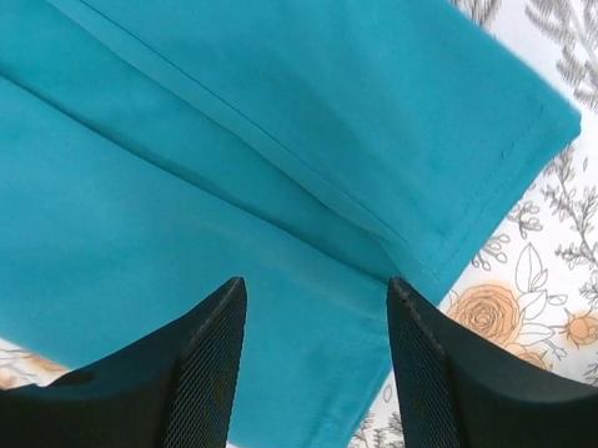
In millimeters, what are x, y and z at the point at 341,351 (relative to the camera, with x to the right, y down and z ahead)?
(21, 62, 237)

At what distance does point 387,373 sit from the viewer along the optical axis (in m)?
0.241

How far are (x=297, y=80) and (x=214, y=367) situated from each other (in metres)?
0.135

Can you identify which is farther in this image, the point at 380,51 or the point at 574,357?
the point at 574,357

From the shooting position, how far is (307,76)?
0.667ft

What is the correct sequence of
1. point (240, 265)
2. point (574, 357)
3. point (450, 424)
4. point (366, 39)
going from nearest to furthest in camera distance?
point (450, 424) → point (366, 39) → point (240, 265) → point (574, 357)

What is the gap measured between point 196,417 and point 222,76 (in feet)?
0.481

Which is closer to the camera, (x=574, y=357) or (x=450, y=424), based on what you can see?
(x=450, y=424)

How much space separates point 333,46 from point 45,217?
141 millimetres

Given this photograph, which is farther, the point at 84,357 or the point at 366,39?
the point at 84,357

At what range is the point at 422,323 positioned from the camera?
10.2cm

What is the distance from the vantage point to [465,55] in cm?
20.4

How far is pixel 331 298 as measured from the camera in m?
0.229

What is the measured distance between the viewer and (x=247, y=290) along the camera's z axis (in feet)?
0.734

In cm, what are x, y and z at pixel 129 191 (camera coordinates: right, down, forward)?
(-7.2, -1.4, 21.2)

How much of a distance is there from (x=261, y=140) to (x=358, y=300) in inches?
3.40

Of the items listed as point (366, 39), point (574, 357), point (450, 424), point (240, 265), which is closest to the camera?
point (450, 424)

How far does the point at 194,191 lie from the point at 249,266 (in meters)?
0.041

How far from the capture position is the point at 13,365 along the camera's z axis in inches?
9.19

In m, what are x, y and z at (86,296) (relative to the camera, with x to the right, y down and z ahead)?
(-0.095, 0.032, 0.222)

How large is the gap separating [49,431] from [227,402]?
7.6 cm

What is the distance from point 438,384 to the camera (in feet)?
0.268

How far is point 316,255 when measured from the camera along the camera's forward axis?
0.733 ft
